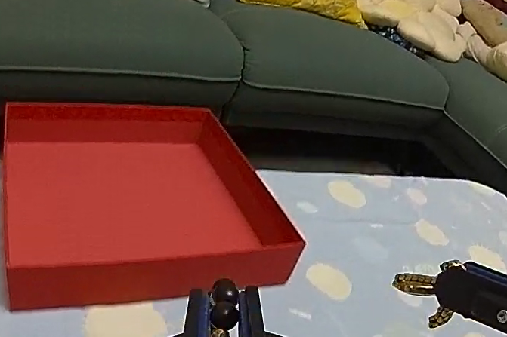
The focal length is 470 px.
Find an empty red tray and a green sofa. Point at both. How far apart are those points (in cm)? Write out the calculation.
Empty red tray: at (136, 271), depth ≈ 33.5 cm
Green sofa: at (75, 38), depth ≈ 89.8 cm
Offset in the image plane ≈ 44.9 cm
Depth offset = 89.8 − 33.5 = 56.3 cm
Distance = √(offset in the image plane² + depth offset²) = √(44.9² + 56.3²) = 72.0 cm
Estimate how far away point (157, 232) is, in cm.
43.1
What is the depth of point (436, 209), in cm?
60.9
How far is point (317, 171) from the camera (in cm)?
142.9
